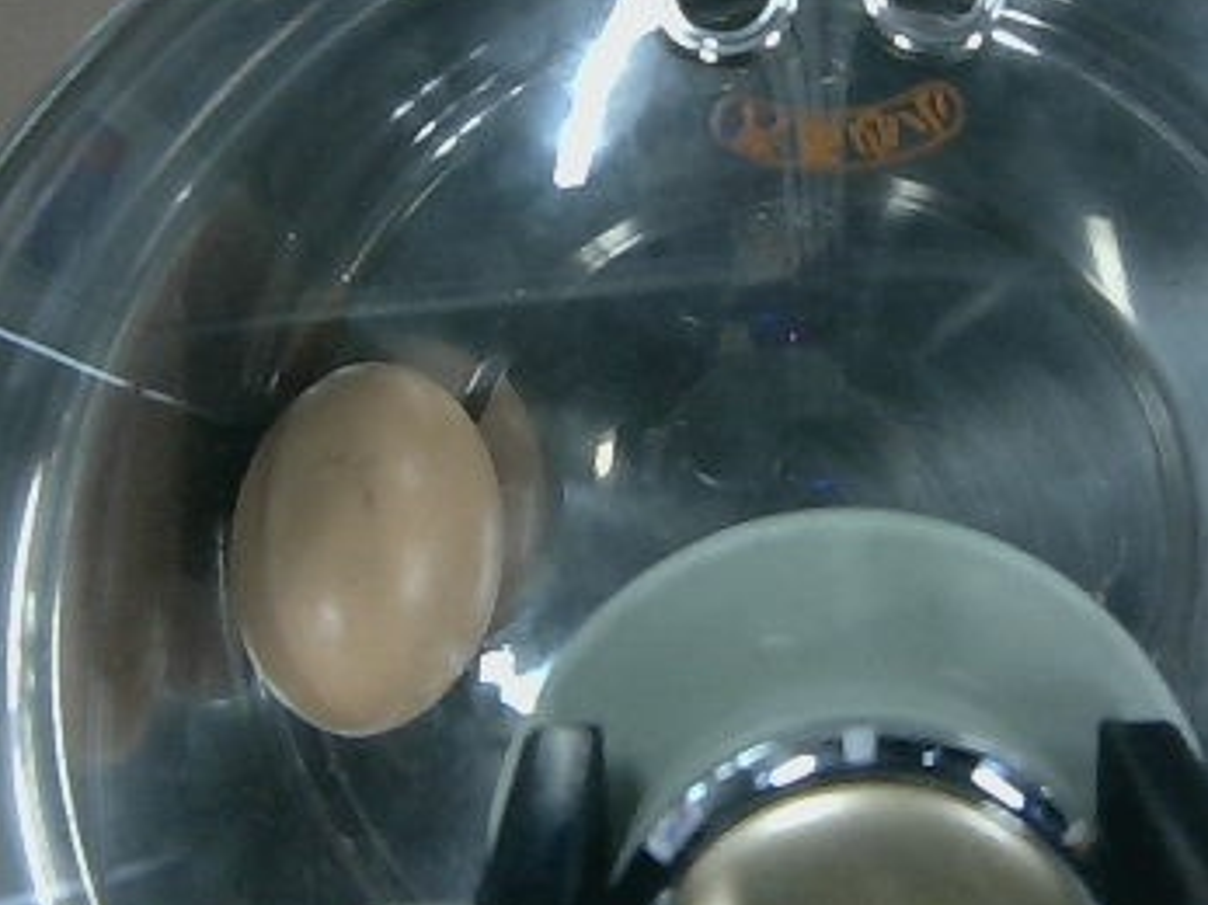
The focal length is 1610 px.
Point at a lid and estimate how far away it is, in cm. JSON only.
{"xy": [973, 123], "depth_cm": 26.9}
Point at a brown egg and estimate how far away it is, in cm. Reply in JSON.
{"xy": [367, 523], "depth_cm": 24.9}
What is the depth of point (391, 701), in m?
0.251
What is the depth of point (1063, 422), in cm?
28.6
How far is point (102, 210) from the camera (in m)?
0.196
